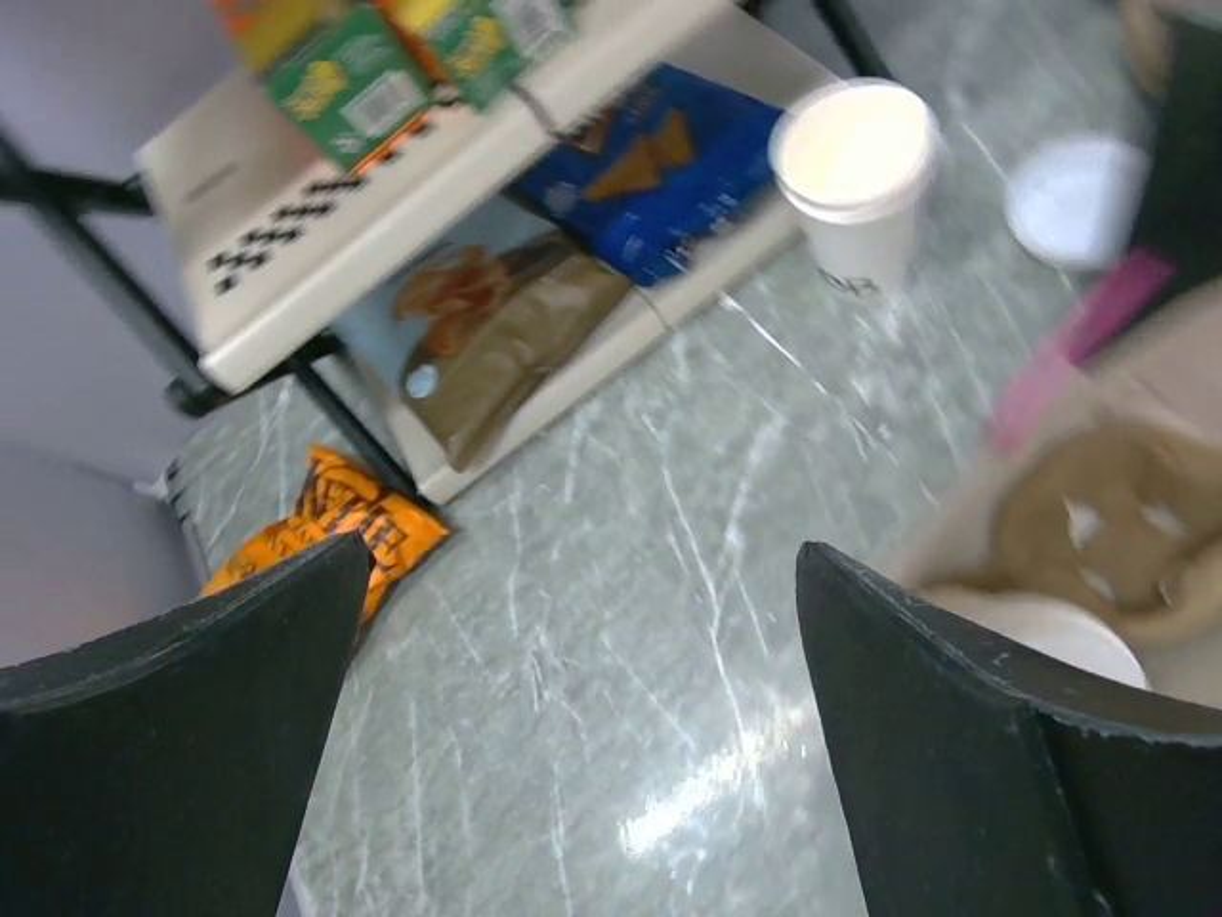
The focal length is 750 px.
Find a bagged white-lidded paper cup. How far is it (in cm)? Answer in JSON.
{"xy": [854, 148], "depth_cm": 43.8}
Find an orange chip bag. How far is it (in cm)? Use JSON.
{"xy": [340, 497], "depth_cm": 57.7}
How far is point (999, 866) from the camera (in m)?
0.073
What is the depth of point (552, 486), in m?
0.573
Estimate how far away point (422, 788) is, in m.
0.520
